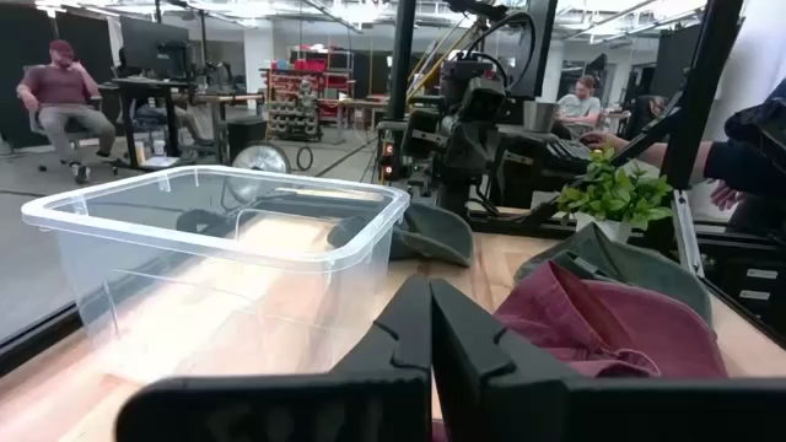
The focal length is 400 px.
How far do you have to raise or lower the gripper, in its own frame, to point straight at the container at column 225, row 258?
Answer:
down 4.0 cm
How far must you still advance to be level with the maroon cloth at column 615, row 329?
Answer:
21.7 cm
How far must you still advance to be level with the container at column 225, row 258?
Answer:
10.9 cm
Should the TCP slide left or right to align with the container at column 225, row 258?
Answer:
left
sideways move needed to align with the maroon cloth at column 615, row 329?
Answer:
right 19.4 cm
